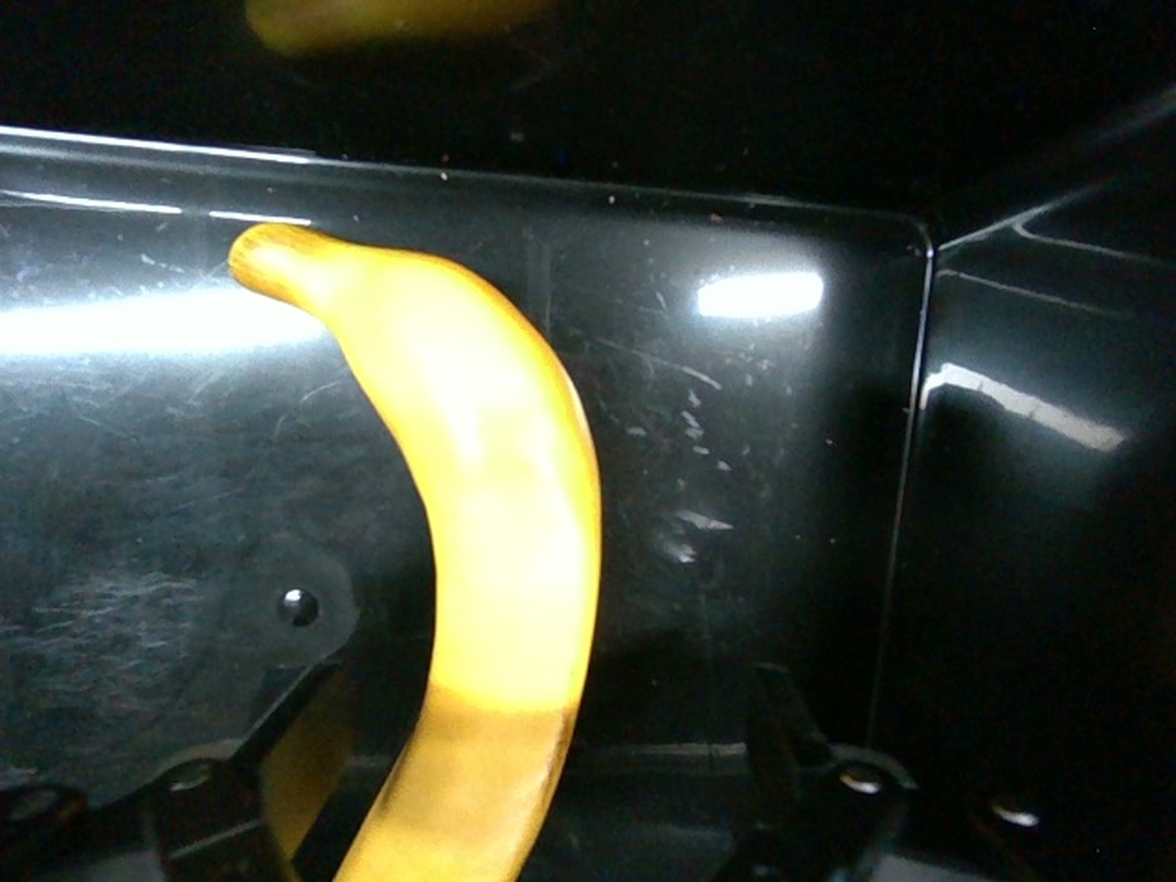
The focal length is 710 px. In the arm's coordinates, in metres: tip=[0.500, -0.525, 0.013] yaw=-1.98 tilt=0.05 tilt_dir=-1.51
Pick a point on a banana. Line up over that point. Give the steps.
Banana: at (497, 533)
Spot straight below the gripper: (549, 718)
Gap right in the image ≈ -0.008 m
Gap up in the image ≈ 0.048 m
Image right, in the arm's axes = (cos(yaw), sin(yaw)) = (cos(-1.98), sin(-1.98)) = (-0.398, -0.917)
Image up, in the arm's axes = (-sin(yaw), cos(yaw)) = (0.917, -0.398)
Move = gap right × image right + gap up × image up = -0.008 × (-0.398, -0.917) + 0.048 × (0.917, -0.398) = (0.047, -0.012) m
Goal = tip + move = (0.500, -0.525) + (0.047, -0.012) = (0.547, -0.537) m
Distance to move = √(0.047² + (-0.012)²) = 0.049 m
Lined up before moving (within 0.02 m)? 0.049 ≥ 0.02, so no
